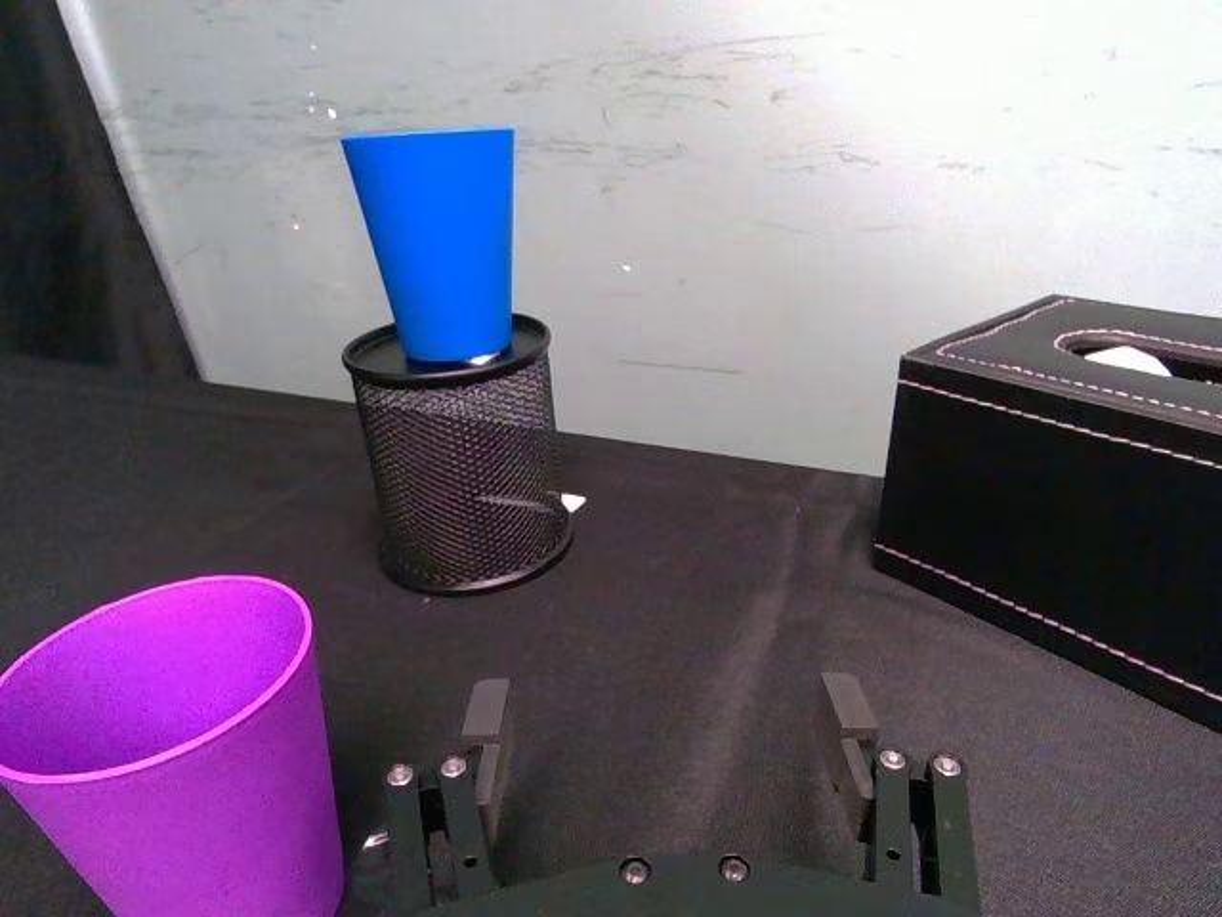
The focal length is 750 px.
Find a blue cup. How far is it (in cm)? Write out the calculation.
Pixel: (436, 239)
Edges: (374, 252), (513, 246)
Size in the image = √((513 − 374)² + (252 − 246)²) = 139 px
True size ≈ 5.2 cm
Distance from the camera = focal length × true size / size in the image = 750 × 5.2 / 139 = 28.1 cm
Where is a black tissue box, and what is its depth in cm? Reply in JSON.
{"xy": [1070, 480], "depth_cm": 24.4}
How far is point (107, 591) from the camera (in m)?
0.330
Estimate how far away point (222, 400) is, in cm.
54.7
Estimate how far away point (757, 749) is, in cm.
23.4
